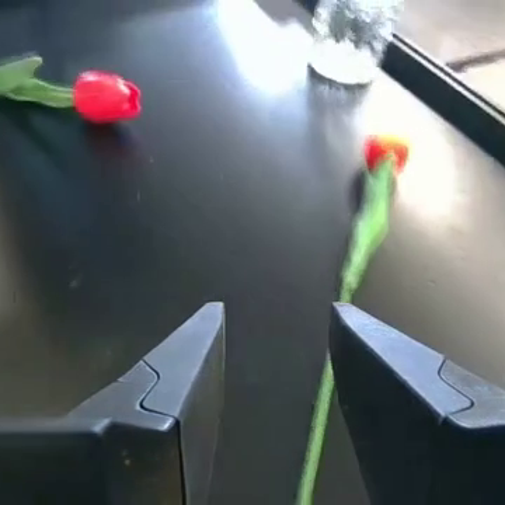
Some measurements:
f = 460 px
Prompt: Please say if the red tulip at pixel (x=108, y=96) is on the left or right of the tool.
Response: left

